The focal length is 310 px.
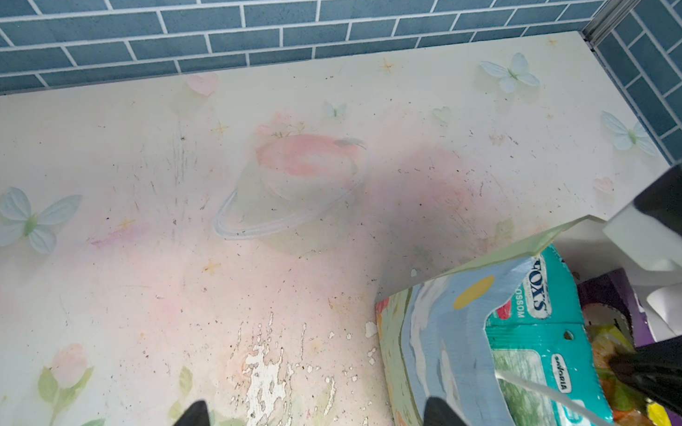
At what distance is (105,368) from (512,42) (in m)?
0.878

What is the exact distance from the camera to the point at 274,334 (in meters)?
0.392

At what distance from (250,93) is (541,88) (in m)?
0.556

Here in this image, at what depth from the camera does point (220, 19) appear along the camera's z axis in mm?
497

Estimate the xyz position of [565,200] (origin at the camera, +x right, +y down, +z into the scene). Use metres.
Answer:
(0.368, -0.017, 0.548)

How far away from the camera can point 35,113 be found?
0.454 m

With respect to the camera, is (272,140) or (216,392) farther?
(272,140)

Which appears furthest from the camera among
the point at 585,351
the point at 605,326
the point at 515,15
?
the point at 515,15

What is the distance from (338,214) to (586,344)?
0.317 meters

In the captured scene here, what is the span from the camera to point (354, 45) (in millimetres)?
614

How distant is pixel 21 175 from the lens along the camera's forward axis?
0.416 metres

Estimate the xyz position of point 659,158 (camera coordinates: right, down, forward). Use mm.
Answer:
(574, -91, 619)

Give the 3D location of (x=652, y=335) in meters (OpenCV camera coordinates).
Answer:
(0.225, 0.084, 0.241)

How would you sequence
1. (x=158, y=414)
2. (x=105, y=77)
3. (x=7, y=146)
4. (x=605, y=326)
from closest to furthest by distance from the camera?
(x=605, y=326)
(x=158, y=414)
(x=7, y=146)
(x=105, y=77)

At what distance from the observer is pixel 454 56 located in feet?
2.118

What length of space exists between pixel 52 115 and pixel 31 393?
373 millimetres

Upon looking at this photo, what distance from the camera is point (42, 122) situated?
0.451 meters

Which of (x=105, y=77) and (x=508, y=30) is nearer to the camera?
(x=105, y=77)

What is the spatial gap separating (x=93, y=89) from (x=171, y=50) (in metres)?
0.138

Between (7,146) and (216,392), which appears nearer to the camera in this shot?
(216,392)

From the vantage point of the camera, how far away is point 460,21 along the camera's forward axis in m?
0.642

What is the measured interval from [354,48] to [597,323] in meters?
0.551

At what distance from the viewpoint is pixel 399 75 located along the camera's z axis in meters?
0.603
